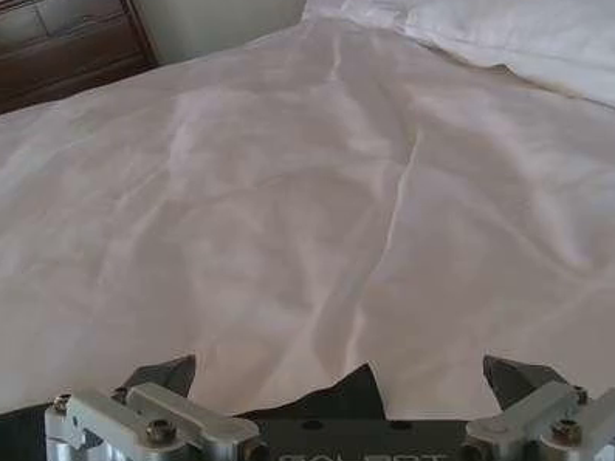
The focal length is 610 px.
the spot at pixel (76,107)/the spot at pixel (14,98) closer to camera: the spot at pixel (76,107)
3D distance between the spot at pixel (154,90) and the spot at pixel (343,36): 377 mm
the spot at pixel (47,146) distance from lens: 969 mm
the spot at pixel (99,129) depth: 952 mm
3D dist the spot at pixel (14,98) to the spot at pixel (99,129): 2116 mm
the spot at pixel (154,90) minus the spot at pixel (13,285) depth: 604 mm
